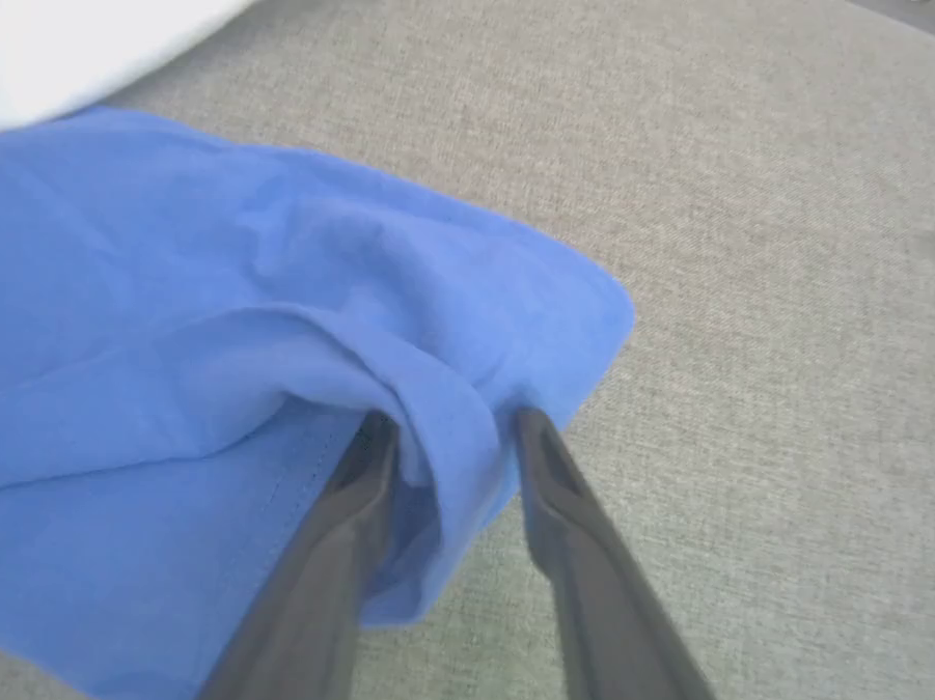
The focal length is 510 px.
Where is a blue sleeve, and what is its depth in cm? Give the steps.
Position in the image: (138, 311)
Endpoints: (13, 652), (266, 146)
Apparent size = √((266 - 13)² + (652 - 146)²) = 566 px
Physical size ≈ 13.3 cm
Distance = focal length · physical size / apparent size = 510 · 13.3 / 566 = 12.0 cm
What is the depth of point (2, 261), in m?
0.12
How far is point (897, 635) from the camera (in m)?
0.13
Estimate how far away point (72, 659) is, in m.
0.11
